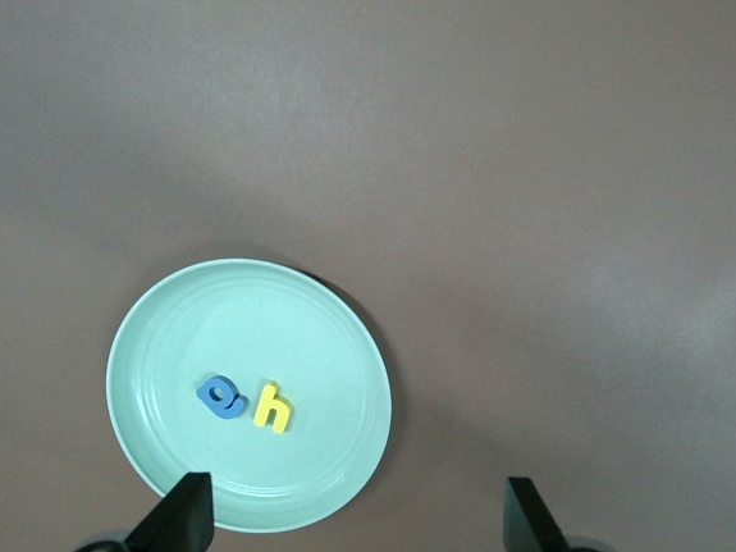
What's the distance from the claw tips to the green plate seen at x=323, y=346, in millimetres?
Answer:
193 mm, roughly.
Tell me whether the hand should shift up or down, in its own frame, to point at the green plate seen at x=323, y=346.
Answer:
It's up in the gripper's frame.
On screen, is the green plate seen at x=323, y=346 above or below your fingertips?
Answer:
The green plate seen at x=323, y=346 appears above the fingertips in the frame.
